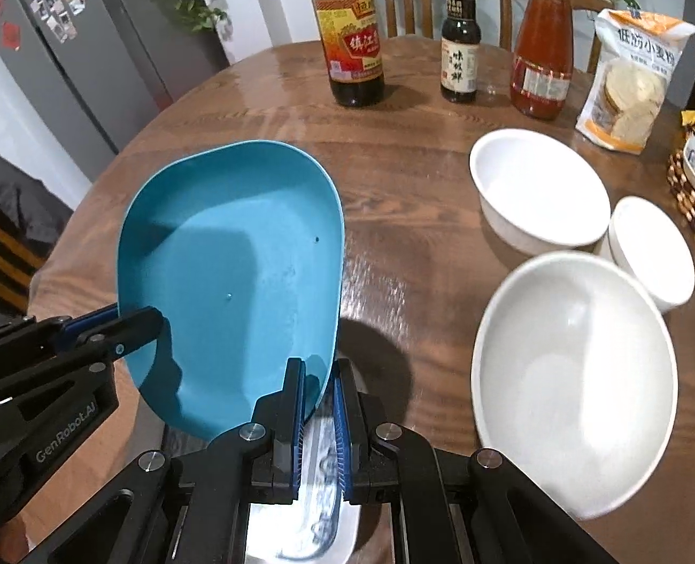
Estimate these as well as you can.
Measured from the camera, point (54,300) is 26.4 centimetres away.
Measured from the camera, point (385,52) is 42.9 centimetres away.
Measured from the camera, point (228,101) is 40.6 centimetres away.
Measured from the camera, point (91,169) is 129.0 centimetres away.
